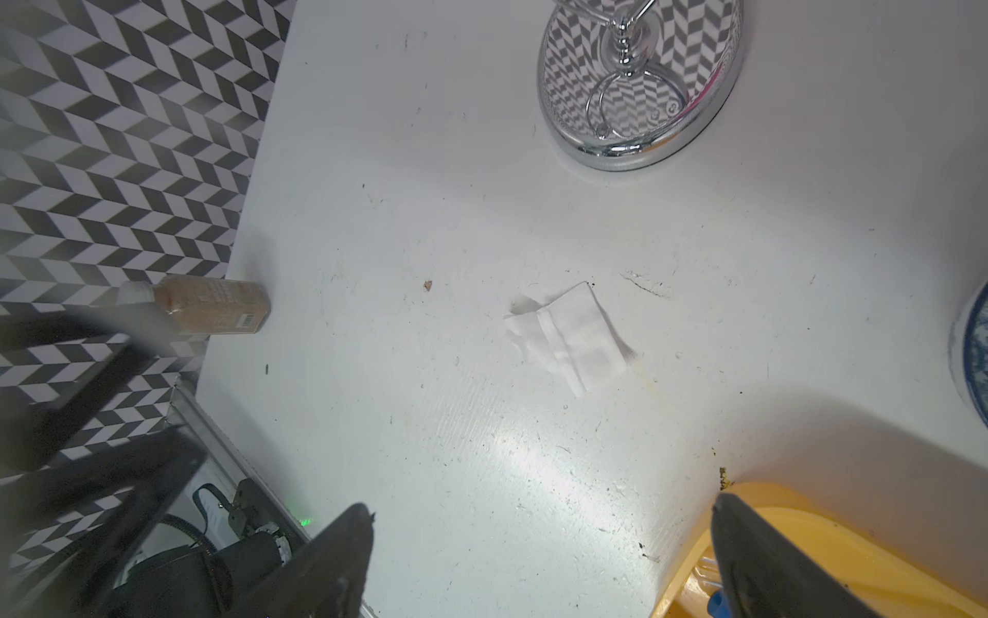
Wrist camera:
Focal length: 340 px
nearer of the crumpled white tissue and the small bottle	crumpled white tissue
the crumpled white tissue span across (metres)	0.068
